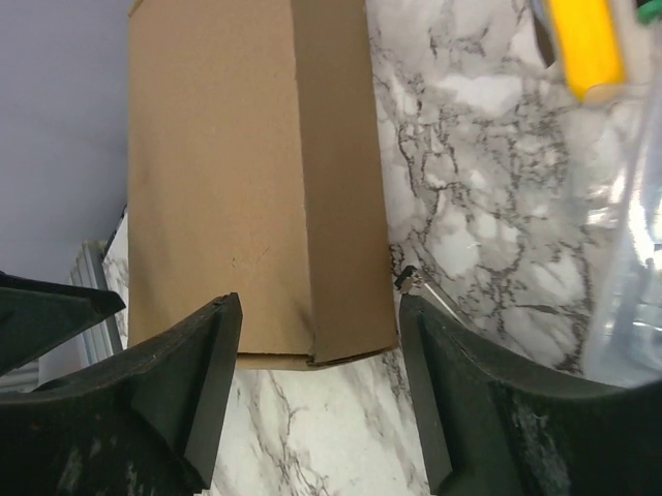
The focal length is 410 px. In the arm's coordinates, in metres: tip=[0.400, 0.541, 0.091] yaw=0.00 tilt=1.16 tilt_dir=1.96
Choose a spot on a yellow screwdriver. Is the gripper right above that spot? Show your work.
Yellow screwdriver: pixel (584, 41)
Where the gripper would land: (414, 304)
Error right in the picture ≈ 0.085 m
Error up in the picture ≈ 0.088 m
Picture right, in the arm's axes = (cos(yaw), sin(yaw)) = (cos(0.00), sin(0.00)) = (1.000, 0.000)
Picture up, in the arm's axes = (-sin(yaw), cos(yaw)) = (0.000, 1.000)
Move = error right · picture right + error up · picture up = 0.085 · (1.000, 0.000) + 0.088 · (0.000, 1.000) = (0.085, 0.088) m
Goal = tip + move = (0.400, 0.541) + (0.085, 0.088) = (0.485, 0.629) m
Distance to move = √(0.085² + 0.088²) = 0.122 m
Lined up (within 0.02 m)? 0.122 ≥ 0.02, so no
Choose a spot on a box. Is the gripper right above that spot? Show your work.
Box: pixel (259, 186)
Where the gripper would land: (414, 304)
Error right in the picture ≈ -0.041 m
Error up in the picture ≈ 0.054 m
Picture right, in the arm's axes = (cos(yaw), sin(yaw)) = (cos(0.00), sin(0.00)) = (1.000, 0.000)
Picture up, in the arm's axes = (-sin(yaw), cos(yaw)) = (0.000, 1.000)
Move = error right · picture right + error up · picture up = -0.041 · (1.000, 0.000) + 0.054 · (0.000, 1.000) = (-0.041, 0.054) m
Goal = tip + move = (0.400, 0.541) + (-0.041, 0.054) = (0.359, 0.595) m
Distance to move = √((-0.041)² + 0.054²) = 0.068 m
Lined up (within 0.02 m)? 0.068 ≥ 0.02, so no
